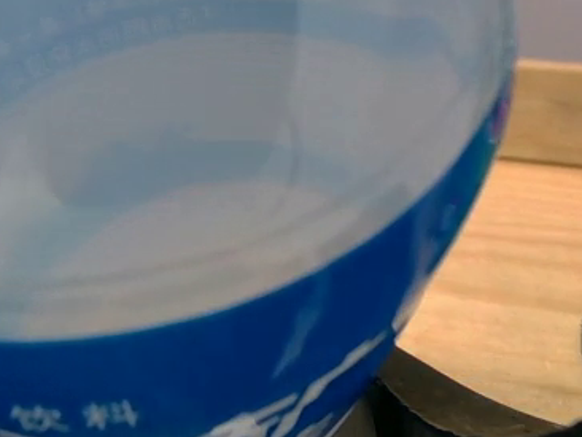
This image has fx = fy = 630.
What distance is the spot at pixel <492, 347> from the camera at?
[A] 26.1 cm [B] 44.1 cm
A
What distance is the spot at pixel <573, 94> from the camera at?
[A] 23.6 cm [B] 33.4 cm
B
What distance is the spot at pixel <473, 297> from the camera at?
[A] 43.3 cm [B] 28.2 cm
B
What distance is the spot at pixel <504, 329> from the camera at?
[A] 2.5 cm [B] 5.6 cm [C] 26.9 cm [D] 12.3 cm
C
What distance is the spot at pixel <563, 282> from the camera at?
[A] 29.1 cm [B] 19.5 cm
A
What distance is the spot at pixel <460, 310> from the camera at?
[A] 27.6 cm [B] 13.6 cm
A
